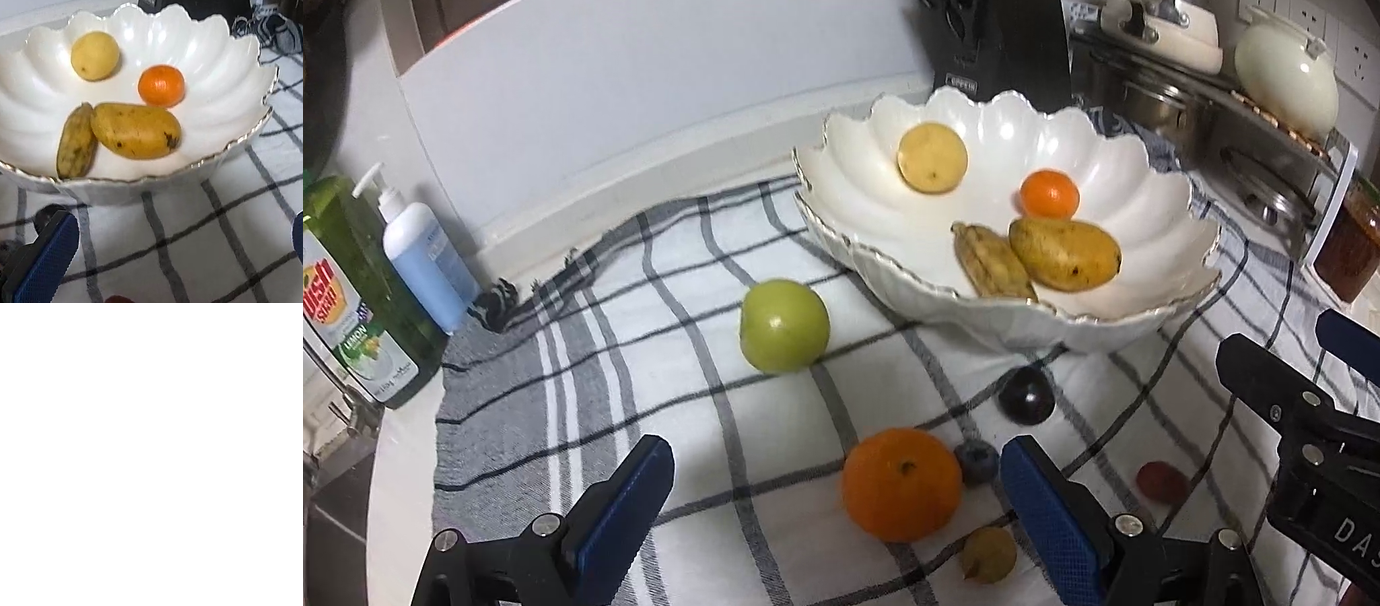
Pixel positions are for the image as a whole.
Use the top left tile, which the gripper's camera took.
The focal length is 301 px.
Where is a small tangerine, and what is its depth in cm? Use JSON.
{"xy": [161, 86], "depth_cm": 28.6}
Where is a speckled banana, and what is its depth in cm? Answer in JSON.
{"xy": [76, 140], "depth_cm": 23.1}
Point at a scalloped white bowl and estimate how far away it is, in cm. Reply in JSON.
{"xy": [11, 67], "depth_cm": 28.6}
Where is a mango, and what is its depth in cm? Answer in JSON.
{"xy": [134, 130], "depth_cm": 23.1}
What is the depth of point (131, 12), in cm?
36.4
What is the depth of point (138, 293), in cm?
17.4
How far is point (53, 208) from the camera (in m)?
0.198
